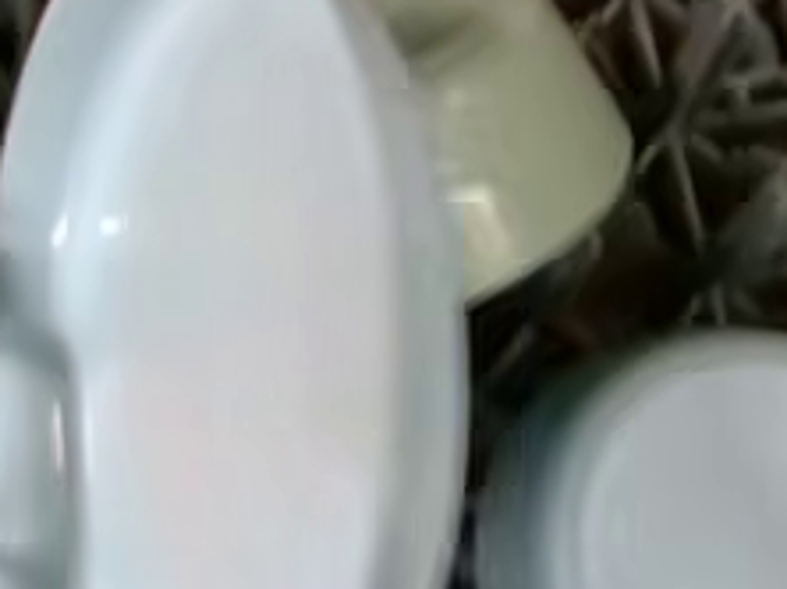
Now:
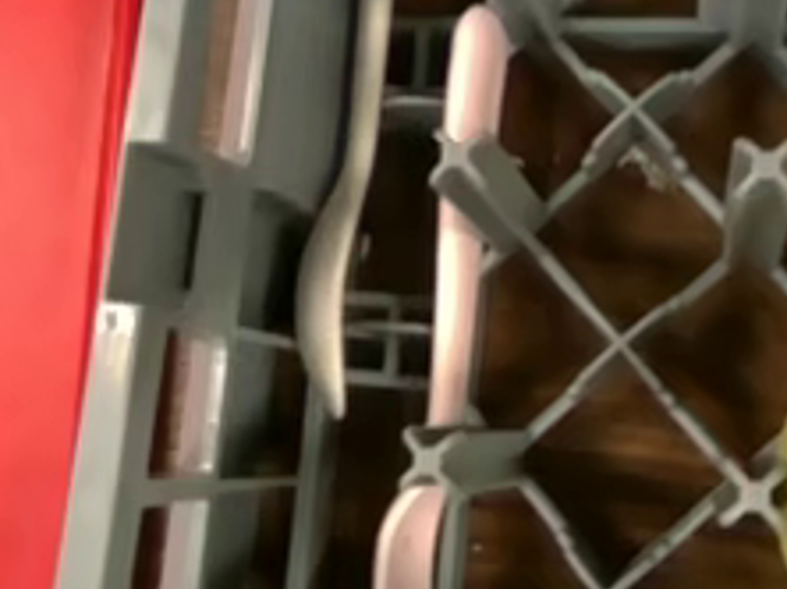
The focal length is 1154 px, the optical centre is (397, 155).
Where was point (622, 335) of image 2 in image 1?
out of view
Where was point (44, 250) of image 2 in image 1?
out of view
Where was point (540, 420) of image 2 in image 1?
out of view
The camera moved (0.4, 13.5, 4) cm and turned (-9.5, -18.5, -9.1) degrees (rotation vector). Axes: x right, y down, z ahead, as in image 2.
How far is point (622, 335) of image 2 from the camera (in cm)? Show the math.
In image 1: out of view, so can't triangulate
Depth by eye ≈ 27.1 cm
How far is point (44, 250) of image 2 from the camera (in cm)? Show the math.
In image 1: out of view, so can't triangulate
Depth by eye ≈ 32.3 cm
